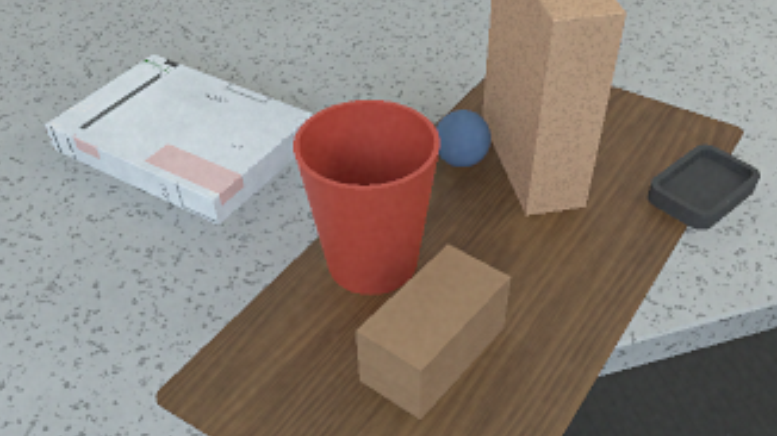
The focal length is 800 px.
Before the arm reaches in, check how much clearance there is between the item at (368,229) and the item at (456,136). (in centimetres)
6.8 centimeters
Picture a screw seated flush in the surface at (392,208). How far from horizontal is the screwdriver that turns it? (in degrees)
8°
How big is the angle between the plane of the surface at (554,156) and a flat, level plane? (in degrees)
90°
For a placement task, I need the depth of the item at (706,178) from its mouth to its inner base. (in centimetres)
0.8 centimeters
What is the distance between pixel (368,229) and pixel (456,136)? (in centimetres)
13.9 centimeters
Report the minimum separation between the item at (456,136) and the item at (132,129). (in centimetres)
9.1 centimeters
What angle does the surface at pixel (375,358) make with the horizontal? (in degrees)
89°
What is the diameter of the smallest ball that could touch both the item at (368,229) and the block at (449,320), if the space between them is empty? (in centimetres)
2.0 centimeters
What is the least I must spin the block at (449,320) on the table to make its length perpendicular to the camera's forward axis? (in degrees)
51°
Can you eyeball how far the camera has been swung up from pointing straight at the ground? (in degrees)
48°
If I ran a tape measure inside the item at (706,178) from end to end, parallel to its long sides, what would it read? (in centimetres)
6.1 centimeters
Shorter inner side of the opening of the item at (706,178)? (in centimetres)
4.0 centimeters
